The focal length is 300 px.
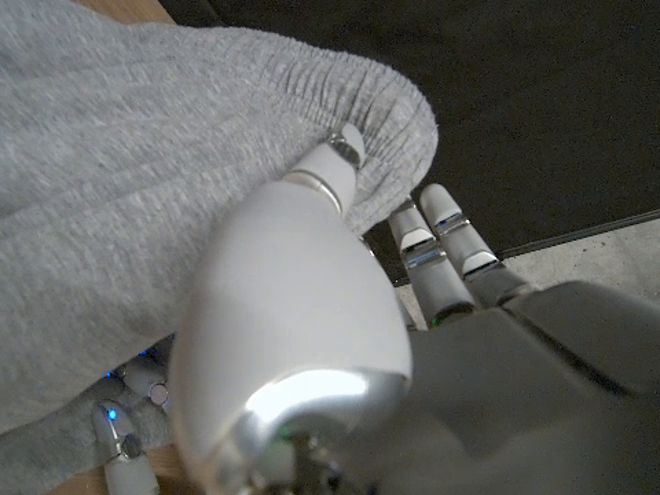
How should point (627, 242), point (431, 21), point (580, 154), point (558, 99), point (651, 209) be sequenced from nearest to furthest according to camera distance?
point (431, 21) < point (558, 99) < point (580, 154) < point (651, 209) < point (627, 242)

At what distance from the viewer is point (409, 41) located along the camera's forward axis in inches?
15.28

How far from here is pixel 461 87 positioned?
1.406 ft

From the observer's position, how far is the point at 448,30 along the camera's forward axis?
379mm

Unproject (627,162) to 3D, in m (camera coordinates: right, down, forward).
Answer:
(0.470, -0.122, 0.520)

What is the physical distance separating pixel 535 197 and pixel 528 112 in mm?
183

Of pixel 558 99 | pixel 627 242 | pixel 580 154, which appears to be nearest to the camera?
pixel 558 99

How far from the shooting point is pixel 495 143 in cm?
49.4

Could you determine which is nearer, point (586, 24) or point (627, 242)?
point (586, 24)

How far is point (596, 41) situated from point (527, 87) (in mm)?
71

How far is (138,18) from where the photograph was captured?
32.2 cm

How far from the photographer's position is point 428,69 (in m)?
0.413

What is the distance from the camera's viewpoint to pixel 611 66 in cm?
40.8

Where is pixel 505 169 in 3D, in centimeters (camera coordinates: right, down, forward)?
(29.1, -11.8, 53.4)

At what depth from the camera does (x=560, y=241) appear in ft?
2.275

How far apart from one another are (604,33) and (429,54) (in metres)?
0.191

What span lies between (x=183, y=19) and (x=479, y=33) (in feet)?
1.159

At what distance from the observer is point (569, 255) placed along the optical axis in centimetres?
76.5

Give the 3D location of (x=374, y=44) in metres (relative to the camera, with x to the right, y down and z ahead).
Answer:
(0.054, -0.229, 0.391)

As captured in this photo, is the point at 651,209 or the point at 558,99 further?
the point at 651,209

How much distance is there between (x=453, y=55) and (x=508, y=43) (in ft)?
0.199

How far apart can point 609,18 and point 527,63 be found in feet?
0.257
